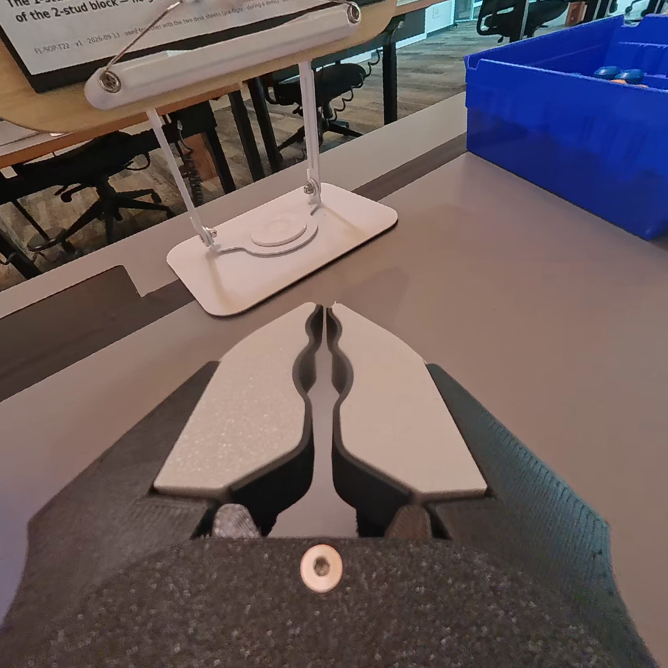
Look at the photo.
**Question:** Which is nearer to us in this shot, the point at (660,416) or the point at (158,51)?
**Answer:** The point at (660,416)

**Question:** Range to the point at (100,667)? Round it.
**Answer:** About 4 centimetres

**Question:** Let me check the distance from the point at (158,51) to the point at (660,416). Round it.
**Answer:** About 38 centimetres

**Question:** What distance is there between the point at (172,83) and the point at (29,526)? Round it.
**Answer:** About 29 centimetres

**Question:** What distance separates the point at (27,143) from the camera? Round it.
**Answer:** About 112 centimetres

